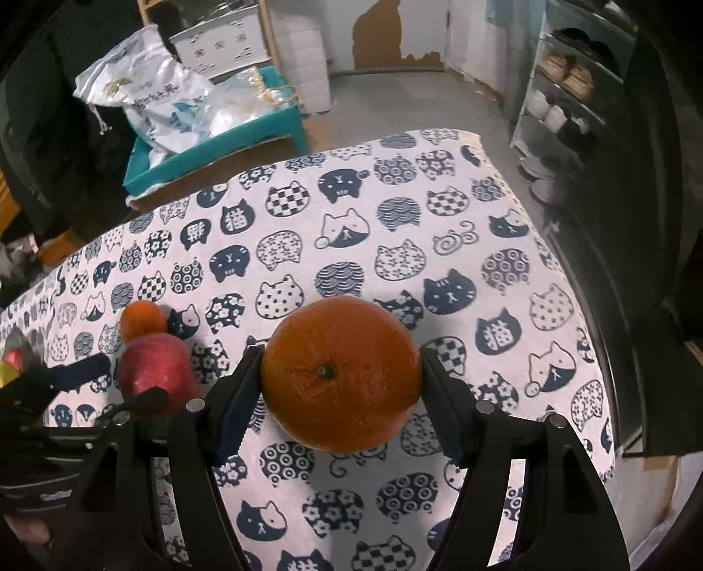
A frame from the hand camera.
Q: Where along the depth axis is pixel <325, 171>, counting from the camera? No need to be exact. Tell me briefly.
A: Along the camera's viewing axis, pixel <325, 171> is 0.24 m out.
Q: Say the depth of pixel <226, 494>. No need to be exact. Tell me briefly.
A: From the lens, pixel <226, 494> is about 0.15 m away.
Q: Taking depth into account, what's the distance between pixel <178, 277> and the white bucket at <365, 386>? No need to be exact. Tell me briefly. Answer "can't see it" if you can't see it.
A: can't see it
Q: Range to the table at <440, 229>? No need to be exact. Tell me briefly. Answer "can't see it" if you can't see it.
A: Looking through the camera, the table at <440, 229> is about 0.22 m away.
